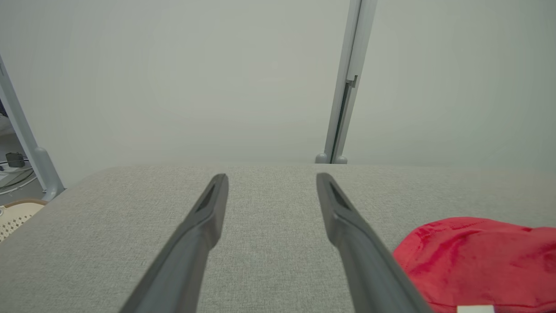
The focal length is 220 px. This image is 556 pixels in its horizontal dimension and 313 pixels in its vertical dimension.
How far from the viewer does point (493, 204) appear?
34.4cm

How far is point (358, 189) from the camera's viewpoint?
363 millimetres

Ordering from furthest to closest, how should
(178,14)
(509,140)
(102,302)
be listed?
(509,140), (178,14), (102,302)

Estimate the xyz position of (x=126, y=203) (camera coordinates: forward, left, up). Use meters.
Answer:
(0.311, 0.217, -0.067)

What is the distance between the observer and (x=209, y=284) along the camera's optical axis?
8.08 inches

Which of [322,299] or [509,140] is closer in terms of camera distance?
[322,299]

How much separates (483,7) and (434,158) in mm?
470

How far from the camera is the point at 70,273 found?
0.686 feet

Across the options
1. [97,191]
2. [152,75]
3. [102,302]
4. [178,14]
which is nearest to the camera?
[102,302]

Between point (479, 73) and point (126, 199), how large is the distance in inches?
38.26

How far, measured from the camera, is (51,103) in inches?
26.11

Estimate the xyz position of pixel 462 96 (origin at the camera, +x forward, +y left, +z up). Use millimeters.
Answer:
(697, -594, 194)

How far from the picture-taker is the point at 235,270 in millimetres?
219

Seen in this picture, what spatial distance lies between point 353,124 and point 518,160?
704 mm

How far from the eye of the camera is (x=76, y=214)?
292 mm

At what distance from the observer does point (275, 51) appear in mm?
636

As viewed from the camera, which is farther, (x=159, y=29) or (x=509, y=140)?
(x=509, y=140)

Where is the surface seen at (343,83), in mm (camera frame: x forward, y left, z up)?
(684, -201, 226)

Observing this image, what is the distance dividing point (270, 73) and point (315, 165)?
357 millimetres

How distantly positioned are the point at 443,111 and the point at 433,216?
0.58 metres

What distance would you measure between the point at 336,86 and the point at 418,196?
442 mm

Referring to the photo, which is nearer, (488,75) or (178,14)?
(178,14)

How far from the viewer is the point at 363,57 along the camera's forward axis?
25.21 inches
